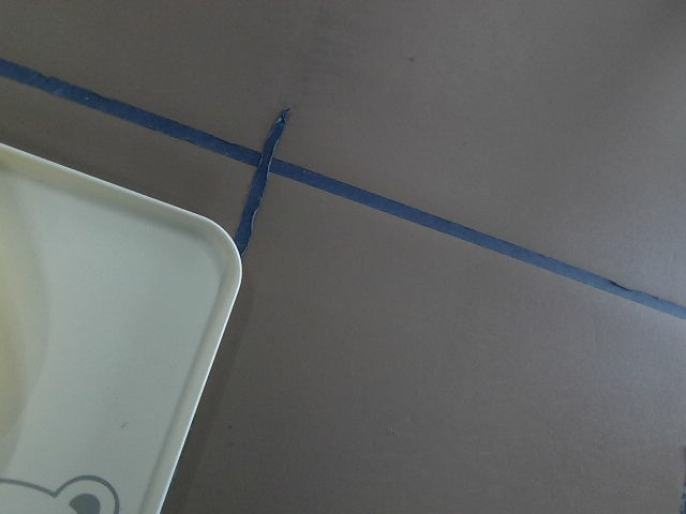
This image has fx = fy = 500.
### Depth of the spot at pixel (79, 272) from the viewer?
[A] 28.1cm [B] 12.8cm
[A]

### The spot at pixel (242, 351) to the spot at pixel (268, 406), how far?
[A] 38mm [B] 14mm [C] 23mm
[A]

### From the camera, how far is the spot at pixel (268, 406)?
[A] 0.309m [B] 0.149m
[A]

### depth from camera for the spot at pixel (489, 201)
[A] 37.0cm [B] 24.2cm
[A]

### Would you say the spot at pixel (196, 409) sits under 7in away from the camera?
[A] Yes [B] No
[B]

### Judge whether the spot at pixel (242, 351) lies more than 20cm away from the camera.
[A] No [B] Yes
[B]

